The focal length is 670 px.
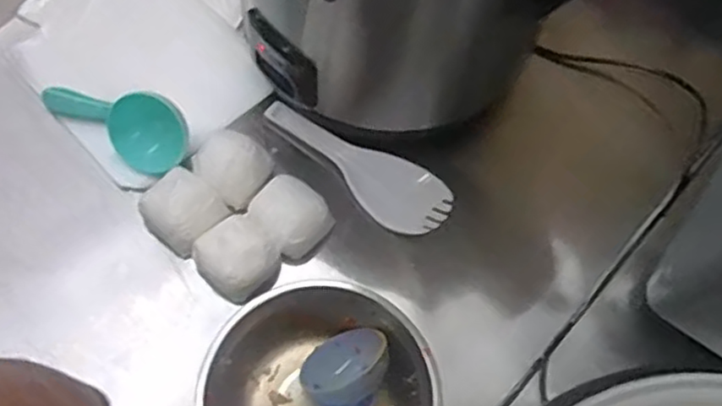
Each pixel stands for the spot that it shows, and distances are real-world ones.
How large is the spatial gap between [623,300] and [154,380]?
1.779ft

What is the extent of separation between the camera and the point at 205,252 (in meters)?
0.739

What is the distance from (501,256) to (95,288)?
48.4cm

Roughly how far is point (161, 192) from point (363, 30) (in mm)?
292

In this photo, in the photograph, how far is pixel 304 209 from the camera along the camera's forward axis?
2.520 feet

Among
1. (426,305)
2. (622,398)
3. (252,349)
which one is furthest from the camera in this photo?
(426,305)

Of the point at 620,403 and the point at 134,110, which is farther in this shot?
the point at 134,110

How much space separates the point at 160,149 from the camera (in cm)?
81.6

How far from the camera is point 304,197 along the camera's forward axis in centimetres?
77.4

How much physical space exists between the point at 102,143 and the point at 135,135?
0.161 feet

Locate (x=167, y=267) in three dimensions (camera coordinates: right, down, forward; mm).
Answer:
(-224, 75, 767)

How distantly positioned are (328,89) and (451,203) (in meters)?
0.201

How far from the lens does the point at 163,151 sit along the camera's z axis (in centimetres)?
81.7

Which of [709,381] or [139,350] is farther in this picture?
[139,350]

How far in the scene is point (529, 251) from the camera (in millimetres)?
795

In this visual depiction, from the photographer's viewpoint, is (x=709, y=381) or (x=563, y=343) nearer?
(x=709, y=381)

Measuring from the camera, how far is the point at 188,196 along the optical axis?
763 millimetres

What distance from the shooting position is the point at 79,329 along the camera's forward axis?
76.0cm

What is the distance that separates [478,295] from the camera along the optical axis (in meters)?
0.784

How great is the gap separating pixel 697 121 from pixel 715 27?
1.105ft

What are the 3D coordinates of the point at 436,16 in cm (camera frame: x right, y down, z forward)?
(7.8, -19.4, 72.4)

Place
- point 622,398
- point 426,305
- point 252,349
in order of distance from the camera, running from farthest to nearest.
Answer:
point 426,305 > point 252,349 > point 622,398

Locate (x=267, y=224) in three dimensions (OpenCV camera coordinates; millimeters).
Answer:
(-107, 26, 761)
